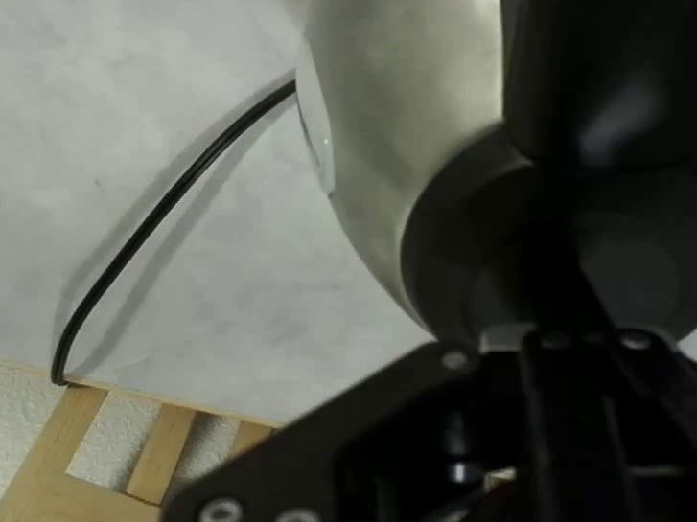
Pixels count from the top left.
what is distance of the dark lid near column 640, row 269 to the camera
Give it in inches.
6.2

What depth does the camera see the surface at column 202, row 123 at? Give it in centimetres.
38.9

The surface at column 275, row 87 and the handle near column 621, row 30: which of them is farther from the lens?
surface at column 275, row 87

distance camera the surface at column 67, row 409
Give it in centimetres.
51.9

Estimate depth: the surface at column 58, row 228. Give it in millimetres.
437

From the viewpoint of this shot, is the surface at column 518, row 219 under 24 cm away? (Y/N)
Y.

